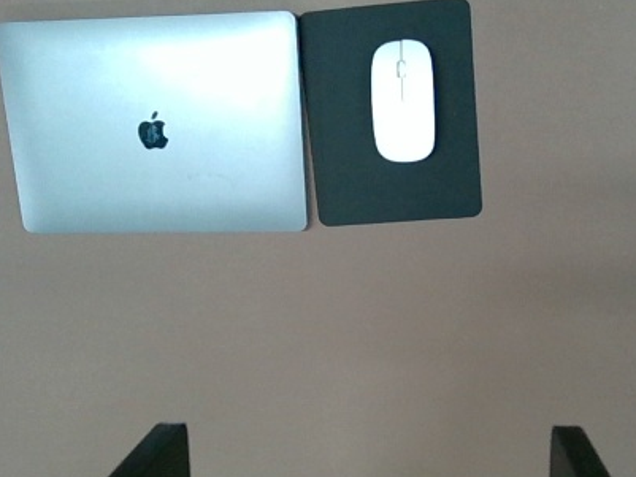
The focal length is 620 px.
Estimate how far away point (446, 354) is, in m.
0.64
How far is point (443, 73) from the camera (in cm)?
58.1
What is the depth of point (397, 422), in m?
0.66
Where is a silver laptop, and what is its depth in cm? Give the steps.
Position in the image: (154, 124)
Edges: (10, 132), (302, 120)
Span in pixels = sqrt((302 - 10)^2 + (132 - 120)^2) = 292 px
True span ≈ 30.1 cm
Depth = focal length * true span / span in pixels = 620 * 30.1 / 292 = 63.9 cm
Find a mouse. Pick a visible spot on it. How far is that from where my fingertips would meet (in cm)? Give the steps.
Where the fingertips would meet: pixel (369, 457), depth ≈ 16.4 cm
Mouse: pixel (400, 64), depth ≈ 56.9 cm
Forward = object depth - fingertip depth = 56.9 - 16.4 = 40.5 cm
Right of the fingertips ≈ 0.3 cm
Down from the fingertips ≈ -21.2 cm
Total distance = sqrt(forward^2 + right^2 + down^2) = sqrt(40.5^2 + 0.3^2 + (-21.2)^2) = 45.7 cm
